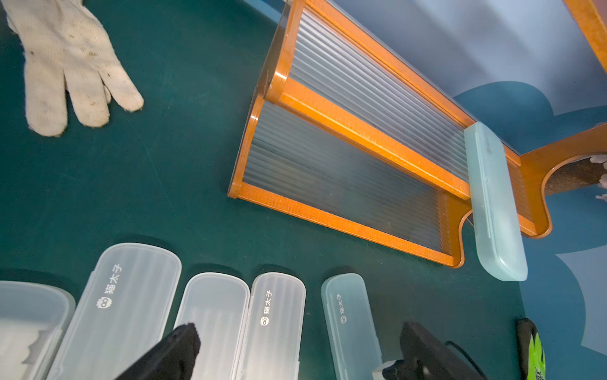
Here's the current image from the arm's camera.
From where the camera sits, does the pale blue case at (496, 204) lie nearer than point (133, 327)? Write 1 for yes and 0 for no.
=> 0
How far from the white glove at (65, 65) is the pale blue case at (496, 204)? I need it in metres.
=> 0.524 m
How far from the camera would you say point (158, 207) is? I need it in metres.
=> 0.251 m
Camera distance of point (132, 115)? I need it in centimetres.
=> 26.2 cm
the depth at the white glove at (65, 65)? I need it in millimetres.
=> 234 mm
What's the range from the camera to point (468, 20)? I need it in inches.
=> 15.1 in
